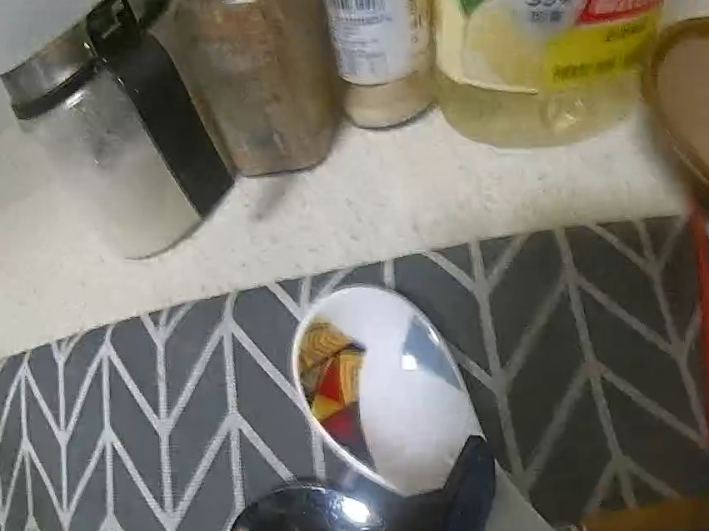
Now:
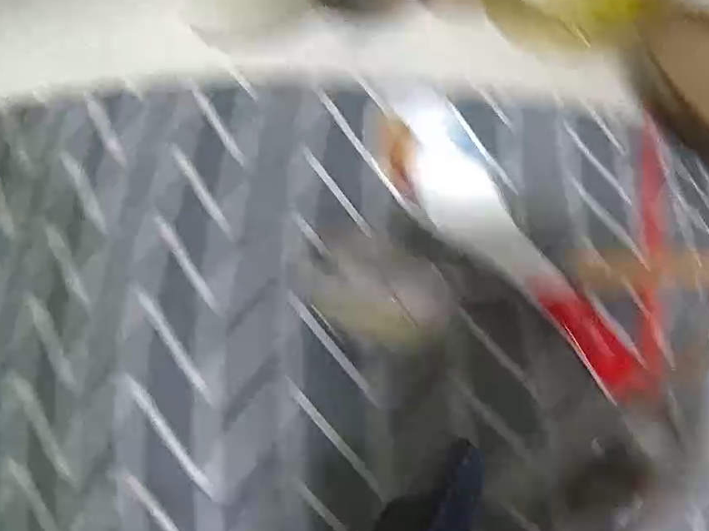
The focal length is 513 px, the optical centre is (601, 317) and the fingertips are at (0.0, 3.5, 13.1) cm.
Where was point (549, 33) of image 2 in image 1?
[519, 121]
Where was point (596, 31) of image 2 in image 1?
[581, 97]
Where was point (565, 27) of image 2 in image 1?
[536, 106]
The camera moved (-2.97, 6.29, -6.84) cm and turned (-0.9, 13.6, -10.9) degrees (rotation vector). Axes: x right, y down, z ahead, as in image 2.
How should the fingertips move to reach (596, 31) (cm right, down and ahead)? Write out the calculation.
Match in image 1: (581, 97)
Lens distortion: large, but it has little effect on this depth
With the camera's turn undone = (581, 97) rotated by (0.9, -13.6, 10.9) degrees = (501, 69)
Parallax in x = 501 - 596 = -95 px
Pixels from centre = 501 - 601 = -100 px
Depth = (focal length * move right - pixels from centre * move ahead) / parallax = (513 * (-2.97) - (-100) * (-6.84)) / (-95) = (-1523.61 - 684) / (-95) = -2207.61 / (-95) = 23.2 cm
Right of the camera: about -0.3 cm
Down from the camera: about -14.6 cm
From the fingertips = (right, down, depth) - fingertips = (-0.3, -14.6, 23.2) - (0.0, 3.5, 13.1) = (-0.3, -18.1, 10.1) cm
Between the fingers? no
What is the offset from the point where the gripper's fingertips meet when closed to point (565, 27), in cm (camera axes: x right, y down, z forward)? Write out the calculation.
Match in image 1: (536, 106)
Lens distortion: large, but it has little effect on this depth
With the camera's turn undone = (536, 106) rotated by (0.9, -13.6, 10.9) degrees = (452, 64)
Parallax in x = 452 - 565 = -113 px
Pixels from centre = 452 - 601 = -149 px
Depth = (focal length * move right - pixels from centre * move ahead) / parallax = (513 * (-2.97) - (-149) * (-6.84)) / (-113) = (-1523.61 - 1019.16) / (-113) = -2542.77 / (-113) = 22.5 cm
Right of the camera: about -1.8 cm
Down from the camera: about -14.4 cm
From the fingertips = (right, down, depth) - fingertips = (-1.8, -14.4, 22.5) - (0.0, 3.5, 13.1) = (-1.8, -17.9, 9.4) cm
Between the fingers? no
